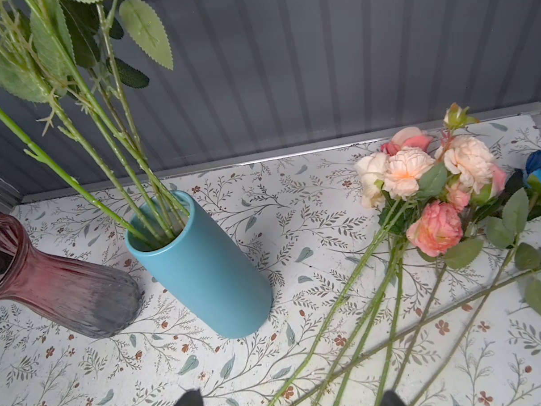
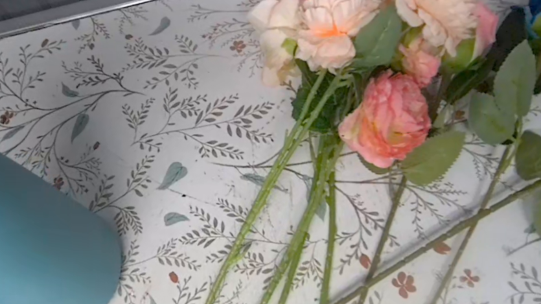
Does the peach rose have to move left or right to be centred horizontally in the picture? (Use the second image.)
Left.
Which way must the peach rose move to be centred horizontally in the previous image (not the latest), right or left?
Left.
